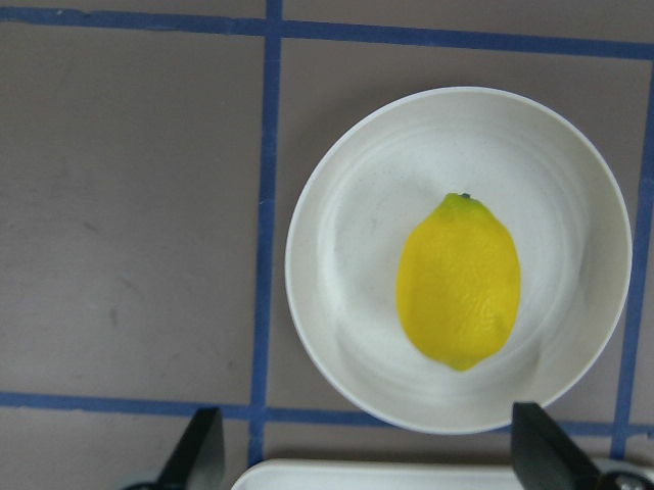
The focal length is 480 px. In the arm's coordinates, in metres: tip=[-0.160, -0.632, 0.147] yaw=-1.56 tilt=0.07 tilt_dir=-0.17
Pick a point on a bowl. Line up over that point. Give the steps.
Bowl: pixel (488, 143)
Going straight down, the gripper lands at: (346, 328)
Gap right in the image ≈ 0.086 m
Gap up in the image ≈ 0.111 m
Image right, in the arm's axes = (cos(yaw), sin(yaw)) = (cos(-1.56), sin(-1.56)) = (0.011, -1.000)
Image up, in the arm's axes = (-sin(yaw), cos(yaw)) = (1.000, 0.011)
Move = gap right × image right + gap up × image up = 0.086 × (0.011, -1.000) + 0.111 × (1.000, 0.011) = (0.112, -0.085) m
Goal = tip + move = (-0.160, -0.632) + (0.112, -0.085) = (-0.048, -0.717) m
Length of the move = √(0.112² + (-0.085)²) = 0.141 m
Lined up already (within 0.02 m)? 0.141 ≥ 0.02, so no
